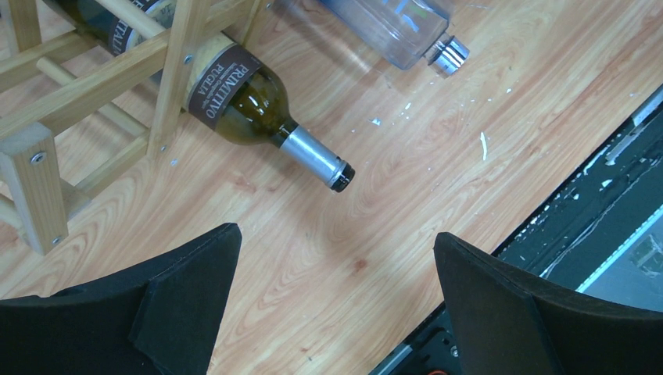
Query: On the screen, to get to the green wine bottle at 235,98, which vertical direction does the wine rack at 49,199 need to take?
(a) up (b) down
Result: (a) up
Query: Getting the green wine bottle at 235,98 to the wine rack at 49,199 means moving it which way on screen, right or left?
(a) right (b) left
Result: (b) left
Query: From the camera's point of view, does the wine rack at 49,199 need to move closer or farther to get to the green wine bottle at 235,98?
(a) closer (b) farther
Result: (b) farther
